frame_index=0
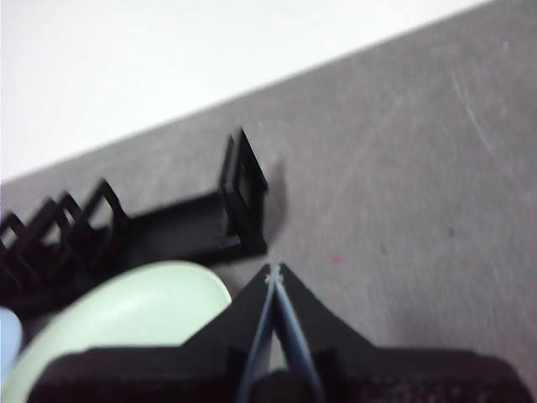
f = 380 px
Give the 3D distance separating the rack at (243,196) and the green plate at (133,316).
5.9 inches
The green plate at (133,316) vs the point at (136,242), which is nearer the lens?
the green plate at (133,316)
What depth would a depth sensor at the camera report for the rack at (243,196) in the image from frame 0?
13.5 inches
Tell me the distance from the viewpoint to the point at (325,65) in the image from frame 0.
29.1 inches
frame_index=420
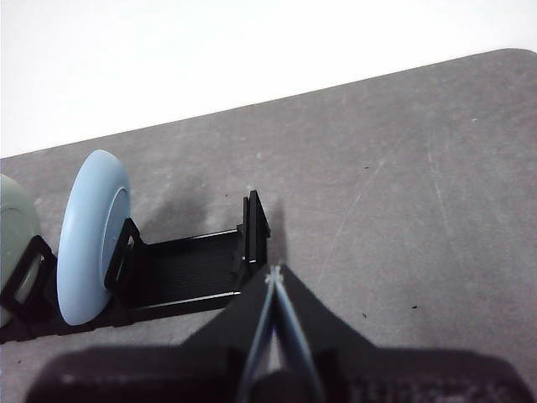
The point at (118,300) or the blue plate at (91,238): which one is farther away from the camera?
the point at (118,300)
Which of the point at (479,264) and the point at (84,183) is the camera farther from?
the point at (479,264)
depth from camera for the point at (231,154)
27.3 inches
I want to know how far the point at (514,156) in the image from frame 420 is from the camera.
21.3 inches
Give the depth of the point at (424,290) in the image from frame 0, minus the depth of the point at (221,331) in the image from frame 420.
7.0 inches
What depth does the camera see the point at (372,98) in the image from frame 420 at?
29.0 inches
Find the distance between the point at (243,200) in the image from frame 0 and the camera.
12.9 inches
